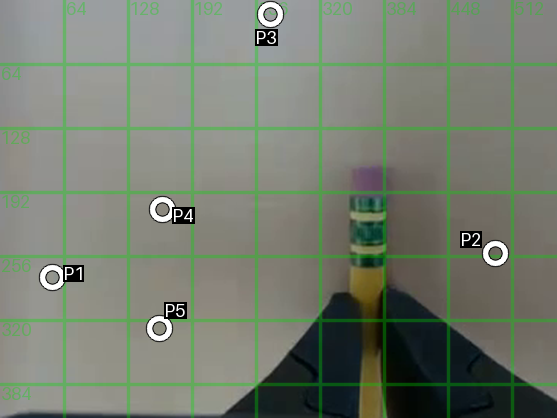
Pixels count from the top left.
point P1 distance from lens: 99 mm.
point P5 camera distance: 97 mm.
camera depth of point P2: 85 mm.
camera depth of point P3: 83 mm.
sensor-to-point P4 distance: 93 mm.
